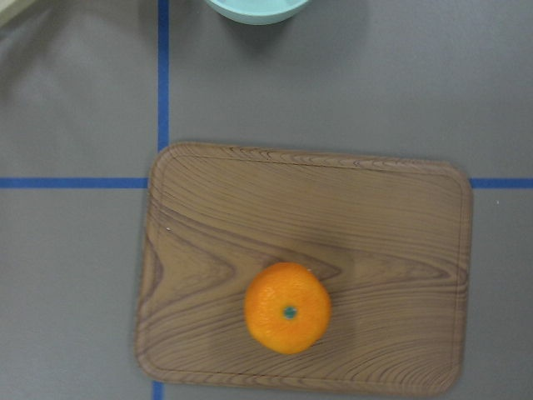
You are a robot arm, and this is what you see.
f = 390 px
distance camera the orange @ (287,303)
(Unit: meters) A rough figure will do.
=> 0.31 meters
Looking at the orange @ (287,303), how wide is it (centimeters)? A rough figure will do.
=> 7 centimeters
